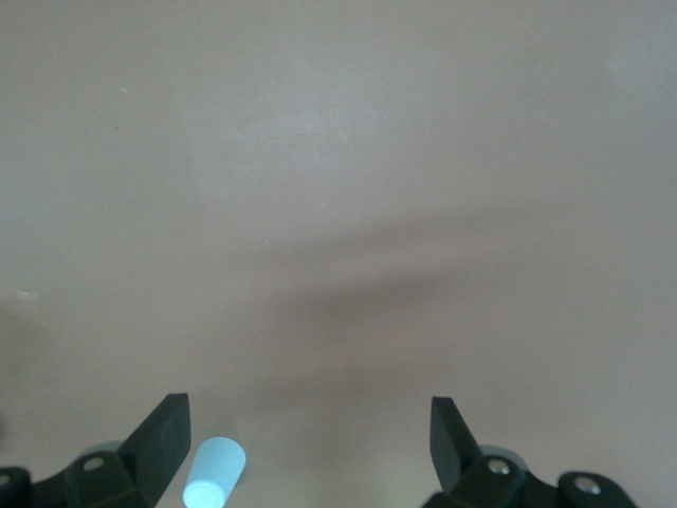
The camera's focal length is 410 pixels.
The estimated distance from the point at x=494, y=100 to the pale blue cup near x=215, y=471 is 620 mm.
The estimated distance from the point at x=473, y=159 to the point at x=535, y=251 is 155 mm.
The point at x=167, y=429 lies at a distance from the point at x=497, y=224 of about 510 mm.
